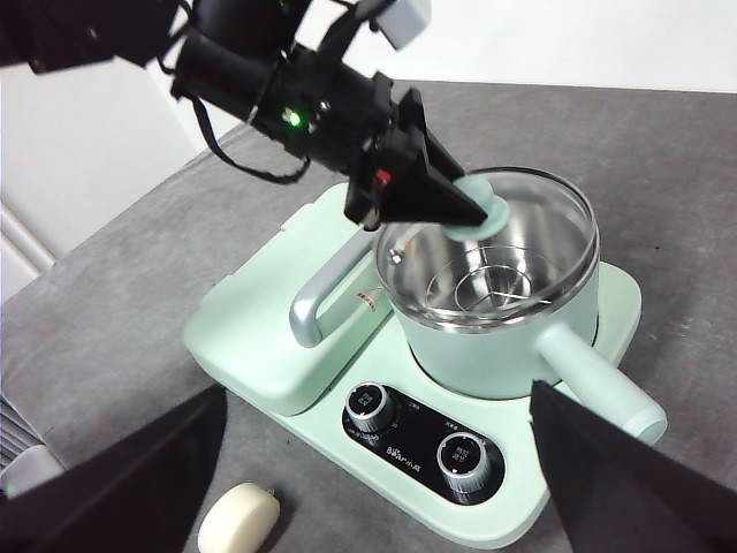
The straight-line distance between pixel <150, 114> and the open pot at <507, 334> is 155.5 cm.
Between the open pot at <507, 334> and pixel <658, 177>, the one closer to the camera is the open pot at <507, 334>.
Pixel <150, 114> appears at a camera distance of 157.8 cm.
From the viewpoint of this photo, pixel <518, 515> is 32.4 cm away.
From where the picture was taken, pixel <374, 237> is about 44.8 cm away.
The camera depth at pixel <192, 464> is 10.4 cm.
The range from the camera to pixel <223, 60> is 27.9 cm.
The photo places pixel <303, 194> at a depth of 77.5 cm.
